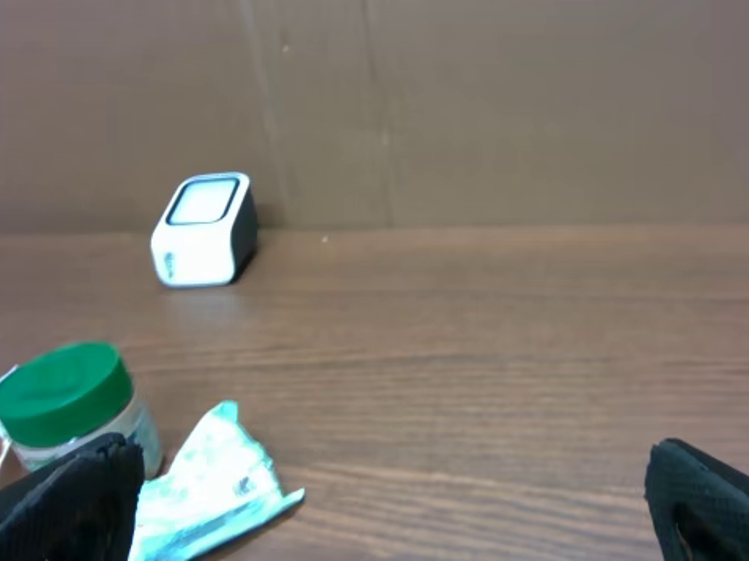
Relative to the gripper, which way, left or right in the camera view, is the green-lidded jar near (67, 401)'s sideways misalignment?
A: right
B: left
B
If the picture were flipped upside down, would the green-lidded jar be below the soft white-and-green Kleenex tissue pack?
A: yes
B: no
A
A person faces the camera. To push the soft white-and-green Kleenex tissue pack toward the green-lidded jar, which way should they slide it, their left or right?
A: left
B: right
B
